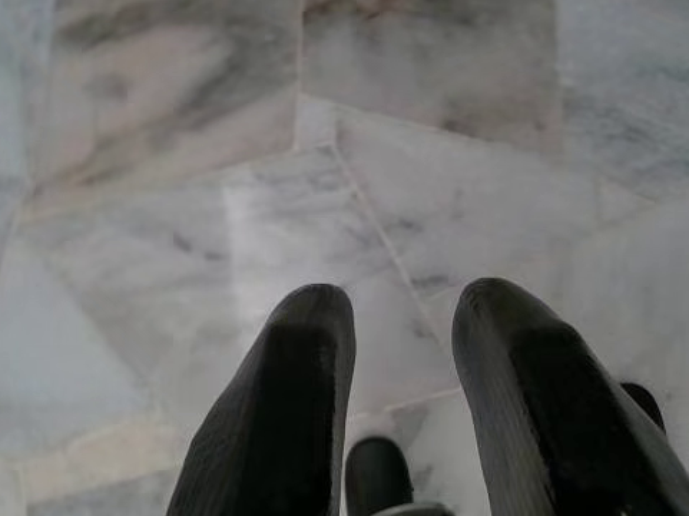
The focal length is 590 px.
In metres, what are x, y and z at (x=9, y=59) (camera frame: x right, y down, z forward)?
(-0.422, -0.250, 0.743)

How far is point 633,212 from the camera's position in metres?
0.675

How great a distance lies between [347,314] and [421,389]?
1.852 ft

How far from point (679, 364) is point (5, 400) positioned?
77.2cm

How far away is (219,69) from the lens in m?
0.723

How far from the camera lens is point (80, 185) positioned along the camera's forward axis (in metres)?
0.706

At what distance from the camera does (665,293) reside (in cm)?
65.9

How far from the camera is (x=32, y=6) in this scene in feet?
2.493

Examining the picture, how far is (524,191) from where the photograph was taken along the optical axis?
0.683 metres

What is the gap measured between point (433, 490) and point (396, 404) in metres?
0.101

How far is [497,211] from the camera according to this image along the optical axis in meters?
0.680

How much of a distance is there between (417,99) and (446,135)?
0.186ft

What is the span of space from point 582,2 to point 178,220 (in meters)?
0.573

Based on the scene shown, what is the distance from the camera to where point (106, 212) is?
0.699 m

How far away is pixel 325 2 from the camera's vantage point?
0.731m

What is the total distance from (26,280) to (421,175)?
0.482 meters

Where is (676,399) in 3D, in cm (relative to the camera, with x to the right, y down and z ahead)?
(37.4, 15.9, 63.9)

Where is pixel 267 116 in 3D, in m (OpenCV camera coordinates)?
(-0.093, -0.170, 0.708)
